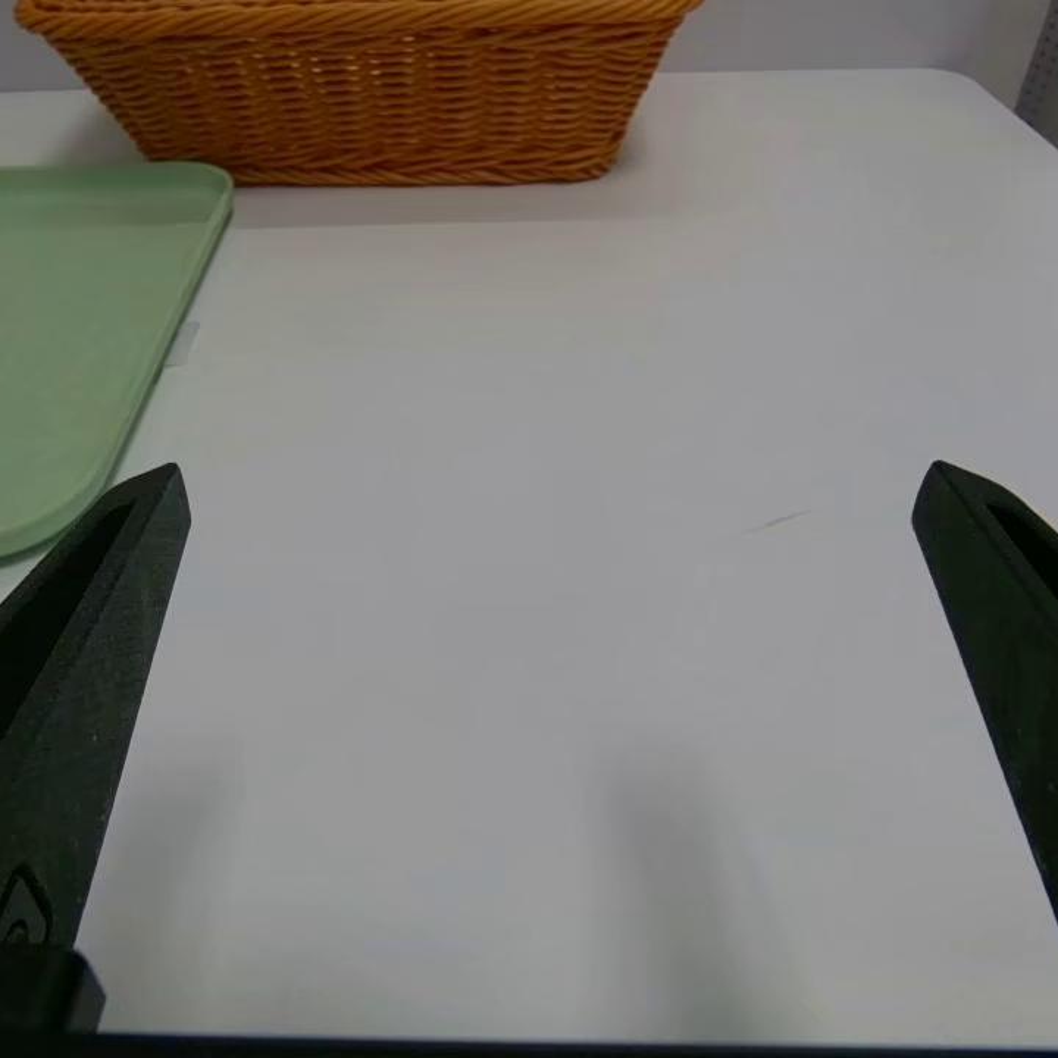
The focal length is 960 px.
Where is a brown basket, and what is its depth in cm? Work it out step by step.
Location: (285, 90)
Endpoints: (94, 92), (641, 92)
Span in pixels = 641 - 94 = 547 px
Physical span ≈ 24.1 cm
Depth = focal length × physical span / span in pixels = 960 × 24.1 / 547 = 42.3 cm
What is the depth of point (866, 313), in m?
0.345
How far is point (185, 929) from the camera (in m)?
0.188
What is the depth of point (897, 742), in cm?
21.3
